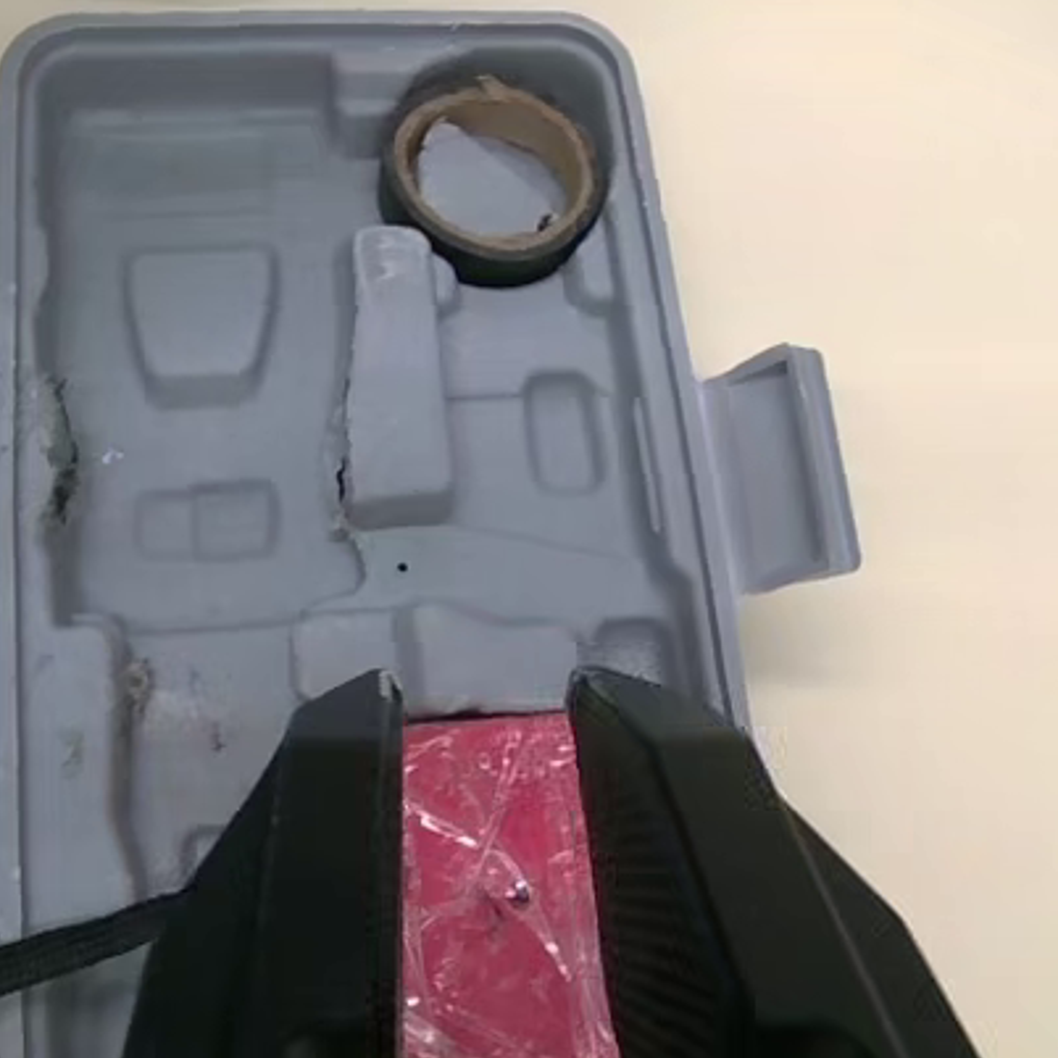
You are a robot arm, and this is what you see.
**Looking at the black tape roll, how wide is it (mm)? No need to be exact.**
45mm.

**For this image, determine the depth of the black tape roll. Answer in mm. No need to be exact.**
203mm.

